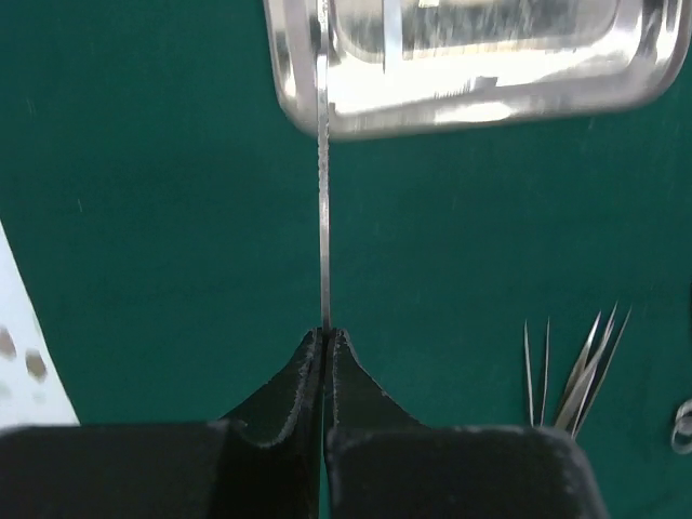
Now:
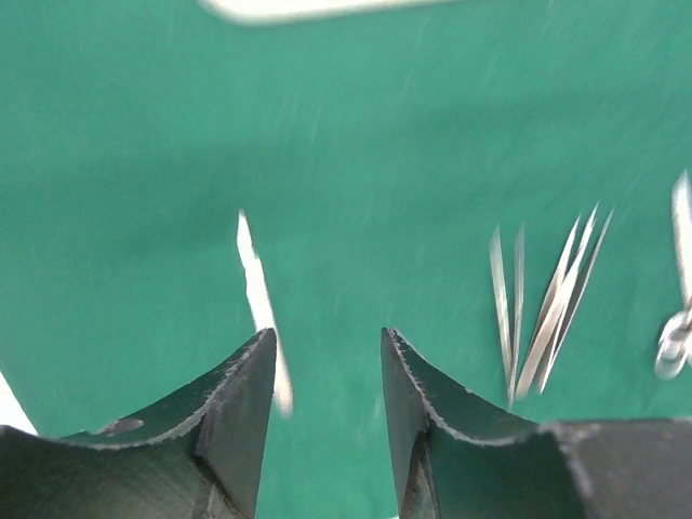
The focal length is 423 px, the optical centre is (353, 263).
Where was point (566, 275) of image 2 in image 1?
[587, 362]
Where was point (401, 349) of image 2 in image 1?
on the gripper
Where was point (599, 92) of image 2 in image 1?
[622, 210]
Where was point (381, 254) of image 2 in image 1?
[424, 339]
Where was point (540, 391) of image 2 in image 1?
hidden
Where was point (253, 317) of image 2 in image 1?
hidden
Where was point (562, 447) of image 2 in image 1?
on the gripper
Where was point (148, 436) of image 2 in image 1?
on the gripper
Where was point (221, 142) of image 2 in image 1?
[296, 243]
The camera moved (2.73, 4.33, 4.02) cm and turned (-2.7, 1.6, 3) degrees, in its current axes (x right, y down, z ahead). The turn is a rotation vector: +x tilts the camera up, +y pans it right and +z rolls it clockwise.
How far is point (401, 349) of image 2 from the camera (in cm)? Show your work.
In image 1: it moves with the camera, so can't triangulate
Depth ≈ 11.7 cm
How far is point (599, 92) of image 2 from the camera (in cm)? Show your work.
In image 1: (622, 210)
Lens distortion: small
With the camera's turn undone = (622, 210) rotated by (2.7, -1.6, -3) degrees = (604, 177)
Parallax in y = 177 − 92 = 85 px
Pixels from centre = 177 − 263 = -86 px
Depth = (focal length × move down − pixels from centre × move ahead) / parallax = (423 × 4.33 − (-86) × 4.02) / 85 = (1831.59 − (-345.72)) / 85 = 2177.31 / 85 = 25.6 cm
